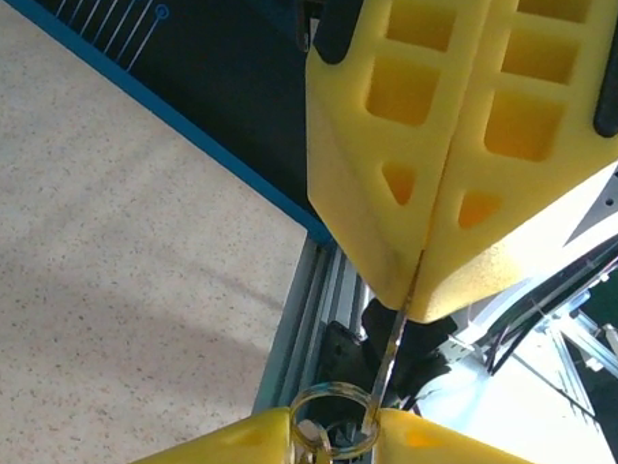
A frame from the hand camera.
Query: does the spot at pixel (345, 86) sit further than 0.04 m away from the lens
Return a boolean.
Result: true
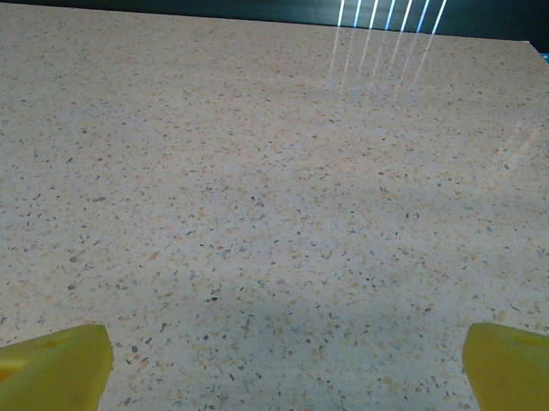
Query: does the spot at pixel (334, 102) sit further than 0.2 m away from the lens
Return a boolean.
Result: true
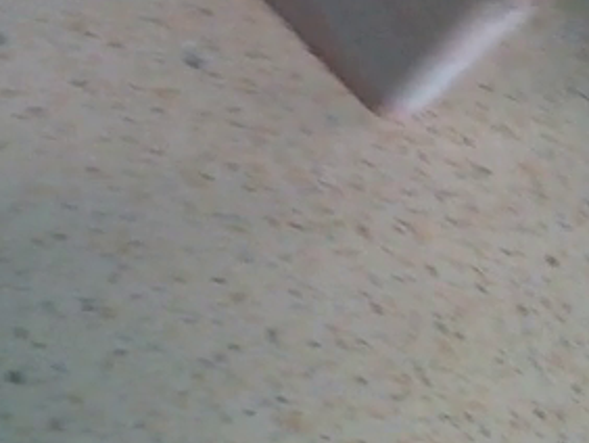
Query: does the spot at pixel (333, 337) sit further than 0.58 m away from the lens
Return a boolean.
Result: false
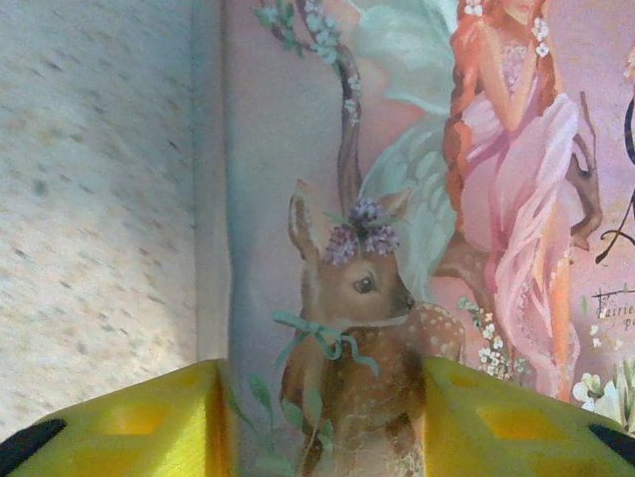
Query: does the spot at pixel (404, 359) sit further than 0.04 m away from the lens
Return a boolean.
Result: true
